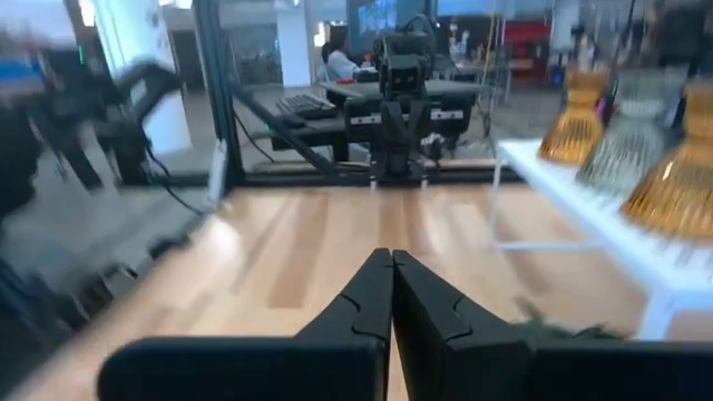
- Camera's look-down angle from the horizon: 23°
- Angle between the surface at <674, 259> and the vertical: 89°
